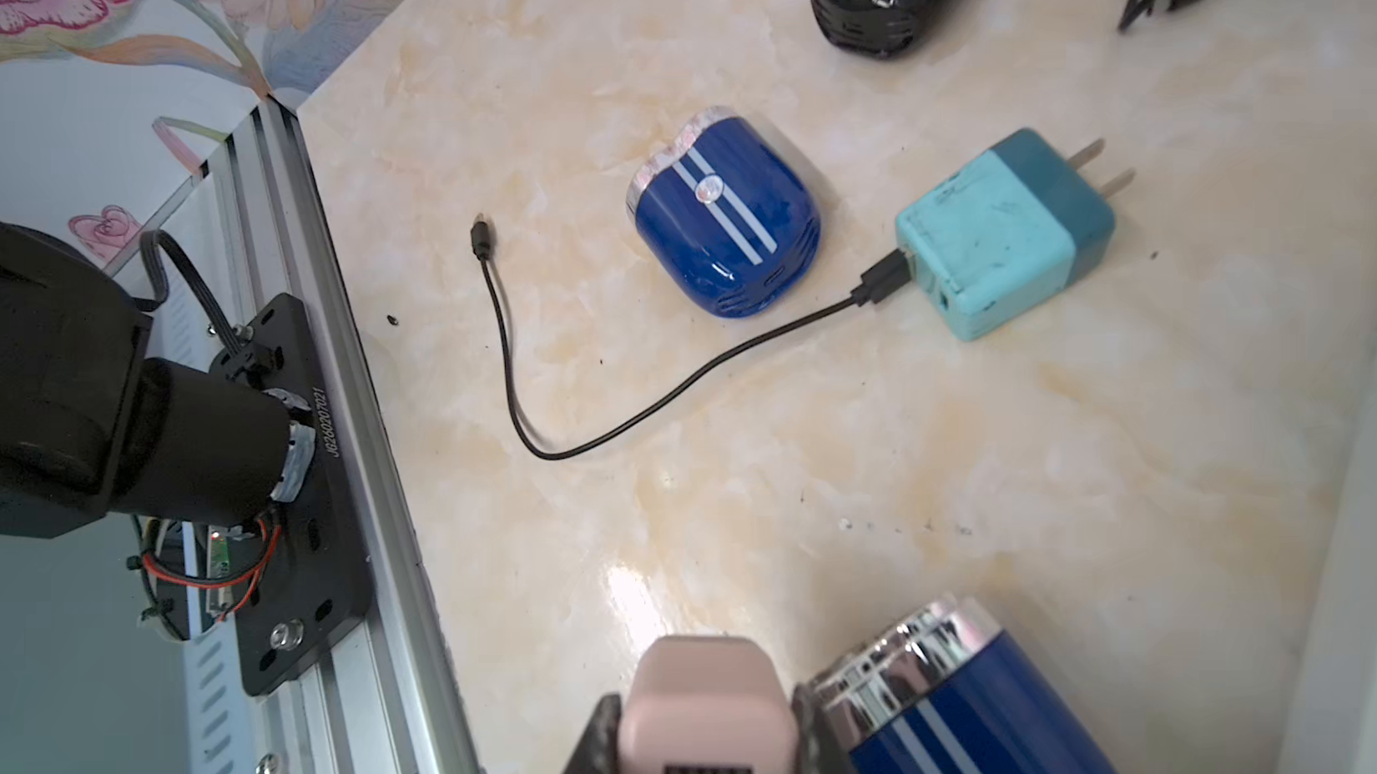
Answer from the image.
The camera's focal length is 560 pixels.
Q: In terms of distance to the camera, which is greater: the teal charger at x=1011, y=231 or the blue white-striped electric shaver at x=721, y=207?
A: The blue white-striped electric shaver
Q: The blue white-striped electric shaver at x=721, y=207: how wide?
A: Around 6.7 centimetres
